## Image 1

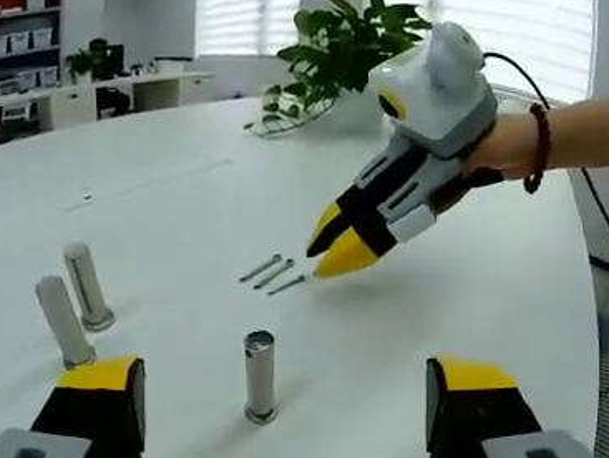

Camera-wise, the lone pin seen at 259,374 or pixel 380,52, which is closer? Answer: lone pin seen at 259,374
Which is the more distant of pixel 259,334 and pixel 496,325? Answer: pixel 496,325
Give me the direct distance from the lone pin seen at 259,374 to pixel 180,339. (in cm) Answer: 9
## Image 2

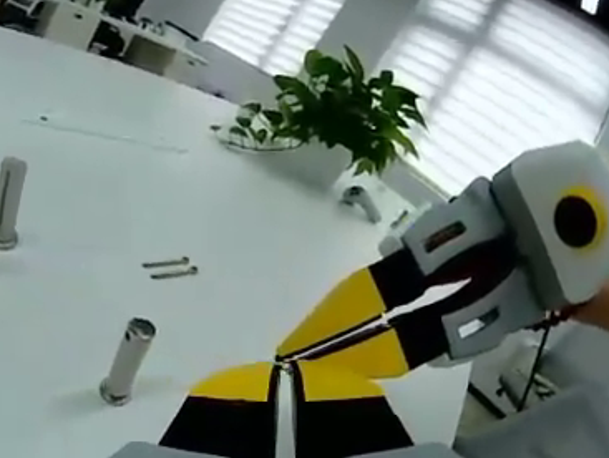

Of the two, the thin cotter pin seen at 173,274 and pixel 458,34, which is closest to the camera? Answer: thin cotter pin seen at 173,274
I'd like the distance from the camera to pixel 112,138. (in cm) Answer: 44
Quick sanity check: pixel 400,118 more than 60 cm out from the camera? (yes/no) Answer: Yes
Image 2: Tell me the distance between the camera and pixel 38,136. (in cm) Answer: 31
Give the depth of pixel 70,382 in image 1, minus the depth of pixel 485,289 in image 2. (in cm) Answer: -7
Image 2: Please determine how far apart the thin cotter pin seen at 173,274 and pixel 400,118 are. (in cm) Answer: 75
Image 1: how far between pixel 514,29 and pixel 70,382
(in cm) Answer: 256
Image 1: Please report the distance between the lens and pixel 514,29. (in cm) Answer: 171
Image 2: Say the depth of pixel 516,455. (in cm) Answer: 22
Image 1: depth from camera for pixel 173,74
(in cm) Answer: 310
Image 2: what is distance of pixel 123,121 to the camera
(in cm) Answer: 51
